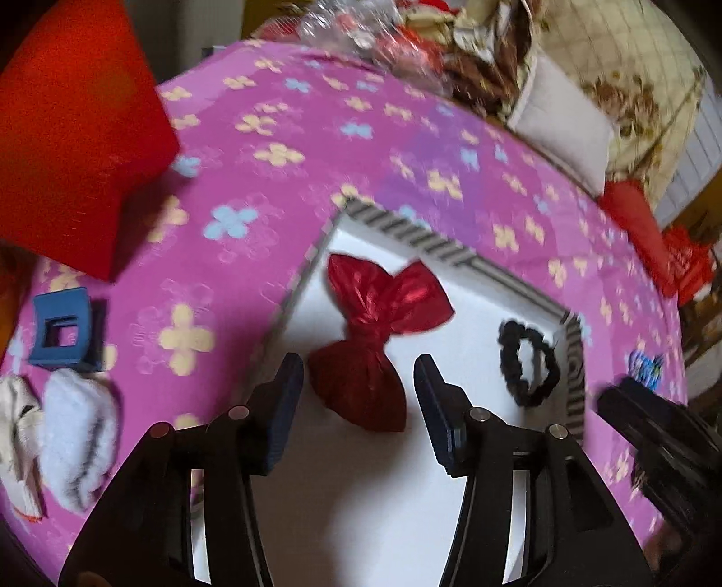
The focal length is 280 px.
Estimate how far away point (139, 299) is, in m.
0.143
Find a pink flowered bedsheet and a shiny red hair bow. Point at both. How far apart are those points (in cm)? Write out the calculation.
Pink flowered bedsheet: at (284, 131), depth ≈ 25.6 cm
Shiny red hair bow: at (357, 382), depth ≈ 14.2 cm
Difference across the image ≈ 23.6 cm
Depth difference = 25.6 − 14.2 = 11.4 cm
Total distance = √(difference across the image² + depth difference²) = √(23.6² + 11.4²) = 26.2 cm
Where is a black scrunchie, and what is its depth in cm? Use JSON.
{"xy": [512, 331], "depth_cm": 19.1}
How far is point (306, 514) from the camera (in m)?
0.115
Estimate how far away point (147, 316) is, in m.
0.141
